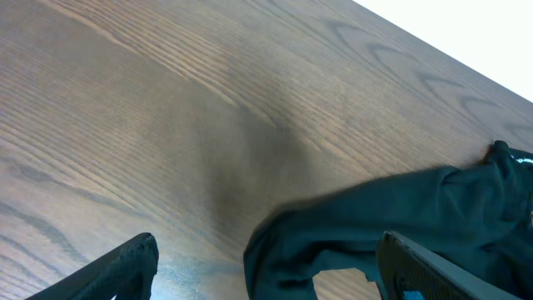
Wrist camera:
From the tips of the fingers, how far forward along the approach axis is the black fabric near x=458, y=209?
~236 mm.

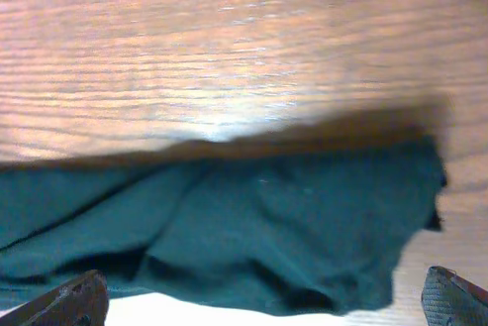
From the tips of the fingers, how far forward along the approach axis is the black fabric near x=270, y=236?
~107 mm.

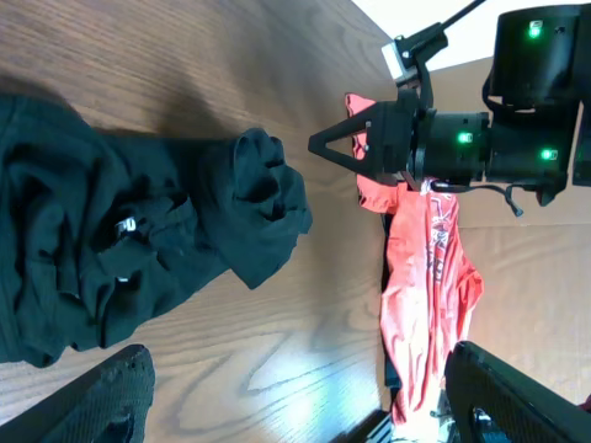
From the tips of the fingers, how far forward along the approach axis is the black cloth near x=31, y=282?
~132 mm.

